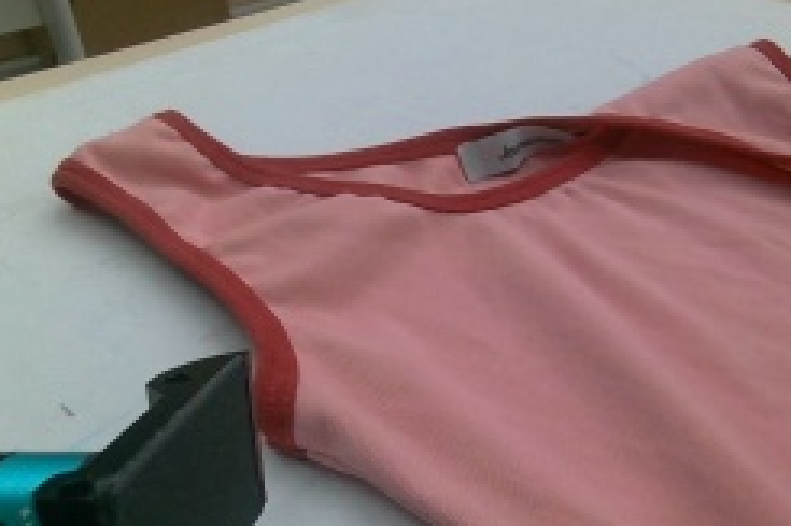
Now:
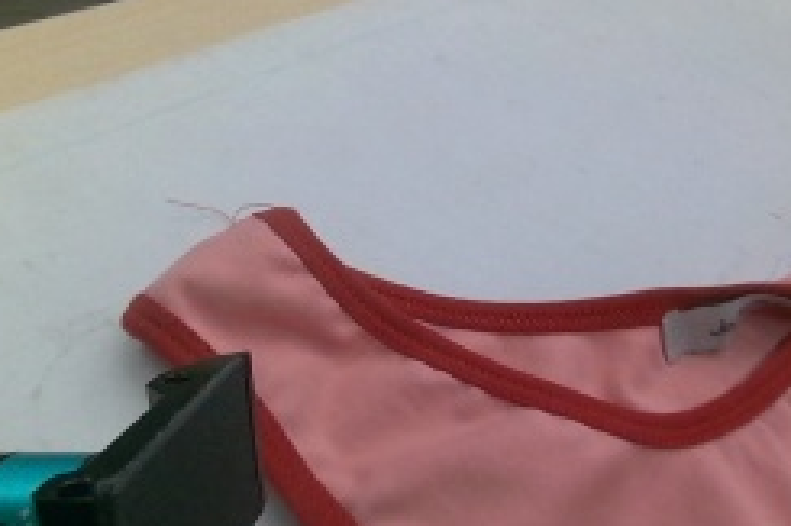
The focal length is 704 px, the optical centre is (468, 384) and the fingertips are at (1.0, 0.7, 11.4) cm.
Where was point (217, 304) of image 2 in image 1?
[118, 159]
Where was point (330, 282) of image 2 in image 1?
[203, 147]
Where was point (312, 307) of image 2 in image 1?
[188, 159]
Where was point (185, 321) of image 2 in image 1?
[96, 169]
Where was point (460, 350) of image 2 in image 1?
[299, 177]
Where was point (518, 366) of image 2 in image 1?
[341, 179]
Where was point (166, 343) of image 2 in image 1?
[82, 184]
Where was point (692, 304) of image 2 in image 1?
[478, 136]
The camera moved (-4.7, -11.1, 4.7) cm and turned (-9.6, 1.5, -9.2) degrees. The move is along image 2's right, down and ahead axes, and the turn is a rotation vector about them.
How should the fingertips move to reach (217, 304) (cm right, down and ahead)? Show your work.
In image 1: (118, 159)
Lens distortion: small
With the camera's turn undone = (118, 159) rotated by (9.6, -1.5, 9.2) degrees = (120, -45)
Parallax in y = -45 - 304 = -349 px
Pixels from centre = -45 - 384 = -429 px
Depth = (focal length × move down - pixels from centre × move ahead) / parallax = (704 × (-11.1) - (-429) × 4.7) / (-349) = (-7814.4 - (-2016.3)) / (-349) = -5798.1 / (-349) = 16.6 cm
Right of the camera = (x - centre x) × depth / focal length = (217 - 468) × 16.6 / 704 = -5.9 cm
Down from the camera = (y - centre y) × depth / focal length = (304 - 384) × 16.6 / 704 = -1.9 cm
From the fingertips = (right, down, depth) - fingertips = (-5.9, -1.9, 16.6) - (1.0, 0.7, 11.4) = (-6.9, -2.6, 5.2) cm
Would the fingertips close on that exact spot? no
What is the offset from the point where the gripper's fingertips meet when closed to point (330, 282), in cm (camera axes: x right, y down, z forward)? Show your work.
In image 1: (203, 147)
Lens distortion: small
With the camera's turn undone = (203, 147) rotated by (9.6, -1.5, 9.2) degrees = (215, -43)
Parallax in y = -43 - 282 = -325 px
Pixels from centre = -43 - 384 = -427 px
Depth = (focal length × move down - pixels from centre × move ahead) / parallax = (704 × (-11.1) - (-427) × 4.7) / (-325) = (-7814.4 - (-2006.9)) / (-325) = -5807.5 / (-325) = 17.9 cm
Right of the camera = (x - centre x) × depth / focal length = (330 - 468) × 17.9 / 704 = -3.5 cm
Down from the camera = (y - centre y) × depth / focal length = (282 - 384) × 17.9 / 704 = -2.6 cm
From the fingertips = (right, down, depth) - fingertips = (-3.5, -2.6, 17.9) - (1.0, 0.7, 11.4) = (-4.5, -3.3, 6.5) cm
Would the fingertips close on that exact spot? no
